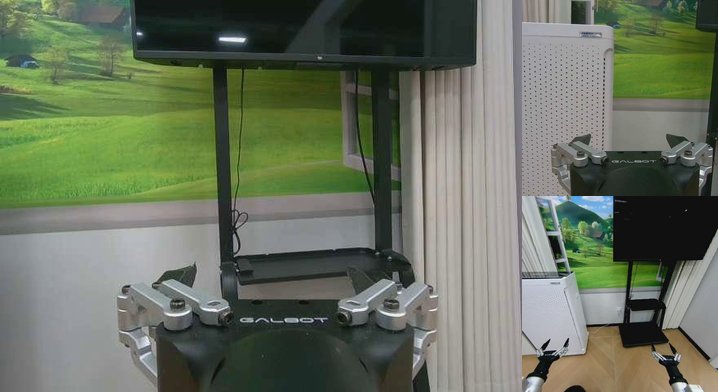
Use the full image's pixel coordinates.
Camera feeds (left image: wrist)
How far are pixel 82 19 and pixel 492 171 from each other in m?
1.42

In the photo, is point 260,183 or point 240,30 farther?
point 260,183

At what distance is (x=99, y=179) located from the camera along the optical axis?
104.2 cm

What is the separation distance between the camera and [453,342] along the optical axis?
1055 mm

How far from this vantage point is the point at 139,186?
1057 mm

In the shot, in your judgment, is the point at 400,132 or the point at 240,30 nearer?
the point at 240,30

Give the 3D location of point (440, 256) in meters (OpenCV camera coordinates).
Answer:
(0.600, 0.188, 1.036)

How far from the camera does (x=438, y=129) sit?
102.0 cm

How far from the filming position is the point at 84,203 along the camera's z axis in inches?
40.95

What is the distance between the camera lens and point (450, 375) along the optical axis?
1.06m

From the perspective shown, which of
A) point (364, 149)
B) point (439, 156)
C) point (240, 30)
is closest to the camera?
point (240, 30)

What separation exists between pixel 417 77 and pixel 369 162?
311mm

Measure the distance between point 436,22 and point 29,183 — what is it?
1.33m

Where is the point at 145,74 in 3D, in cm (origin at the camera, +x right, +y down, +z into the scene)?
(-36.7, -40.6, 104.1)

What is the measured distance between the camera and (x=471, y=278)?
1.05 m

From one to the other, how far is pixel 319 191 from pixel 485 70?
659 mm

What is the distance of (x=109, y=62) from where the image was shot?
1.03 m
